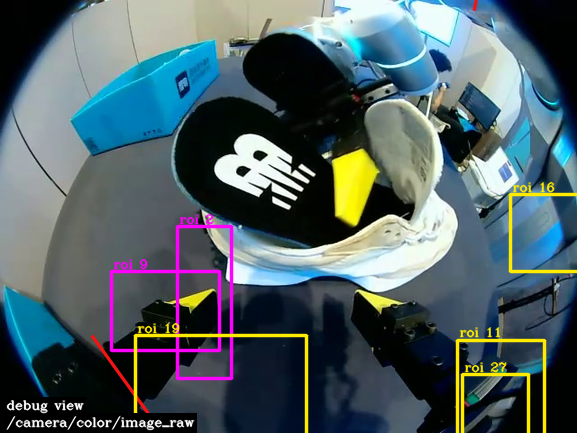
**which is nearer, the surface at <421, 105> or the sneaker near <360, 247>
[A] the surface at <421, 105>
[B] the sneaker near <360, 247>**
[B] the sneaker near <360, 247>

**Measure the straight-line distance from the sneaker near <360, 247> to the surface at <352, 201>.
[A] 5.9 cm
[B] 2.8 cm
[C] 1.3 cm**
[B] 2.8 cm

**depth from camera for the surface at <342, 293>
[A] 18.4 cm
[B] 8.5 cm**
[A] 18.4 cm

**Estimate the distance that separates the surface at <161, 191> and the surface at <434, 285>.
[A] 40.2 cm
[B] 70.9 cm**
[A] 40.2 cm

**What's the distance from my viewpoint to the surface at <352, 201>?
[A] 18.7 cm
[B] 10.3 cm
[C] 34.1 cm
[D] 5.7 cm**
[B] 10.3 cm

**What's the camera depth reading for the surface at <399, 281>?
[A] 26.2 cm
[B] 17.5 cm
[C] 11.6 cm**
[B] 17.5 cm

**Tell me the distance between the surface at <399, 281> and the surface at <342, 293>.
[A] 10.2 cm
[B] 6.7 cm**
[B] 6.7 cm

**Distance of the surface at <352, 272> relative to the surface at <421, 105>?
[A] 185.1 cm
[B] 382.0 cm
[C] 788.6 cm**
[A] 185.1 cm

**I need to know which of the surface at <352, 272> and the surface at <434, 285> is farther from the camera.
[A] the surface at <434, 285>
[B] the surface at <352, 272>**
[A] the surface at <434, 285>

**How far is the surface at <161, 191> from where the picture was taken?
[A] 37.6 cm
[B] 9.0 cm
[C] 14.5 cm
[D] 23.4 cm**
[D] 23.4 cm

